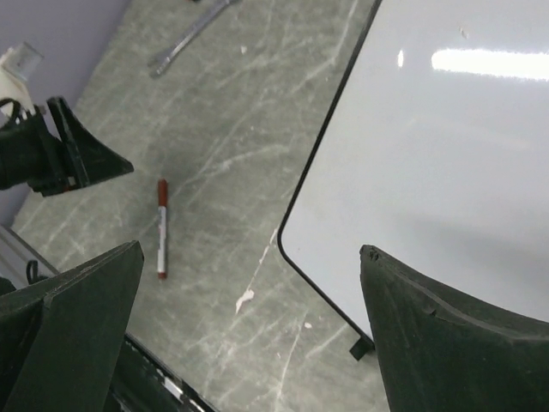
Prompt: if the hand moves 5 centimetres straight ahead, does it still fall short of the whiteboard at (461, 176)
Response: Yes

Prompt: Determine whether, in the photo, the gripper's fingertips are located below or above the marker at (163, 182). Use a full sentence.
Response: In the photo, the gripper's fingertips are below the marker at (163, 182).

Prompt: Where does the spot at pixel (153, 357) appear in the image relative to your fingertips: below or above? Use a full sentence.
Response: In the image, the spot at pixel (153, 357) is below the fingertips.

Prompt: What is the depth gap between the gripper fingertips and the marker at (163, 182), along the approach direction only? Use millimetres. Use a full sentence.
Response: Depth-wise, along the approach, the marker at (163, 182) lies in front of the fingers by 291 millimetres.

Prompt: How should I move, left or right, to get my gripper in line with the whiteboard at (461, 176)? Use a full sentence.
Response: In this image, the whiteboard at (461, 176) sits on the gripper's right.

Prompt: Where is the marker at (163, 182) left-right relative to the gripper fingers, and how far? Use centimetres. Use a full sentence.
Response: I need to move sideways to line up with the marker at (163, 182), and the move is 13.9 centimetres to the left.

